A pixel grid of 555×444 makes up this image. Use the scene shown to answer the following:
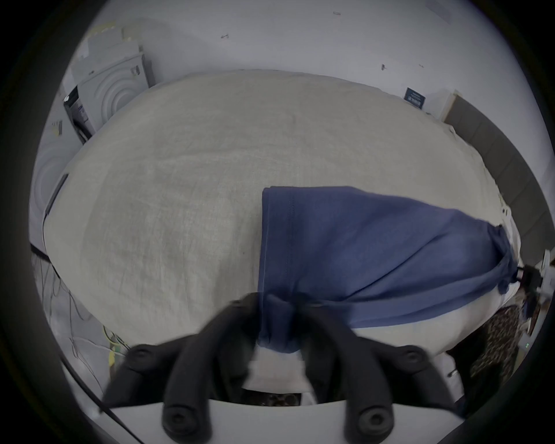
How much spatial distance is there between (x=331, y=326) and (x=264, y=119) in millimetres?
302

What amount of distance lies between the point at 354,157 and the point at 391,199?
8.4 cm

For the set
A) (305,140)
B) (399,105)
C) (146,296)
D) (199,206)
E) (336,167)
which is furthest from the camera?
(399,105)

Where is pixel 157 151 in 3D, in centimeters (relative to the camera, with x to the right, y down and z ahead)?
(-20.3, -12.0, 21.0)

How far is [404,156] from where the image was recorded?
0.788 feet

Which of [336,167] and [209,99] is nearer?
[336,167]

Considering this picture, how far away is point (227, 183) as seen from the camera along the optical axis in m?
0.175

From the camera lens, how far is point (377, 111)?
350 millimetres

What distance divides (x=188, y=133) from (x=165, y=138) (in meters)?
0.049

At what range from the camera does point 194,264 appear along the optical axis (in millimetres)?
129

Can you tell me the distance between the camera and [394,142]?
0.262 meters

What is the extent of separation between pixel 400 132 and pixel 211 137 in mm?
433

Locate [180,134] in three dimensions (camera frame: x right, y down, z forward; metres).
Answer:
(-0.174, -0.156, 0.231)

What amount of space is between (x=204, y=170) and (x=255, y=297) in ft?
0.521

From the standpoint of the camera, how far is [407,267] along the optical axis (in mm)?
151

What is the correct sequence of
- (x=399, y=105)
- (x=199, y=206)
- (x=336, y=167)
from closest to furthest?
(x=199, y=206), (x=336, y=167), (x=399, y=105)

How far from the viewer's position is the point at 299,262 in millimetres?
149

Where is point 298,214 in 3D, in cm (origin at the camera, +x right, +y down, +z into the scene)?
(2.1, -0.8, 16.7)

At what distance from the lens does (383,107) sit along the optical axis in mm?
398

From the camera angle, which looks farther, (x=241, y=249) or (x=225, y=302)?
(x=241, y=249)

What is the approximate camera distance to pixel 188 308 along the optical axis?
0.110m

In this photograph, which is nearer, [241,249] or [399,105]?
[241,249]

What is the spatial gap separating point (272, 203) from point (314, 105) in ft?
0.967
